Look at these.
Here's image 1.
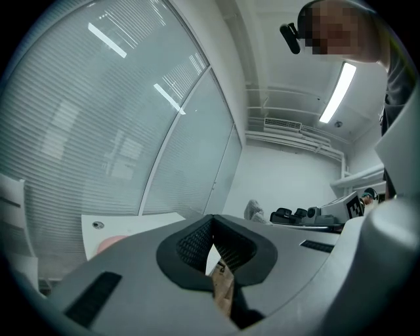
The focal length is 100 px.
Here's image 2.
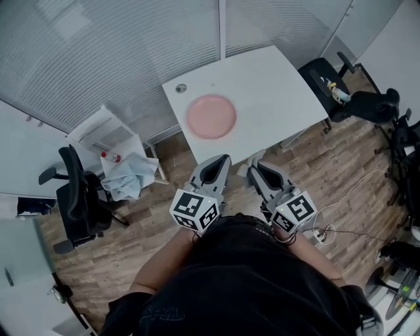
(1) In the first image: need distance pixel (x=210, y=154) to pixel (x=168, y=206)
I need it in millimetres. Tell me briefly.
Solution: Close to 781 millimetres.
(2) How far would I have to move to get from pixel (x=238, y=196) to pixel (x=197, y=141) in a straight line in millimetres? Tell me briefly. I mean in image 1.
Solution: Close to 1863 millimetres.
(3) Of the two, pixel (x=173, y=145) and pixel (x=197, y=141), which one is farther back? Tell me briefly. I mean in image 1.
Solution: Pixel (x=197, y=141) is deeper.
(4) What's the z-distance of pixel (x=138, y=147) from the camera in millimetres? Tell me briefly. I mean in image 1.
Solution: 536 millimetres or so.
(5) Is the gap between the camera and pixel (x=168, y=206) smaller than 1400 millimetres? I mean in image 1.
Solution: yes
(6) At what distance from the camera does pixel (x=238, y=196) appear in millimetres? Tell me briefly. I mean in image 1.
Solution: That's 2353 millimetres.
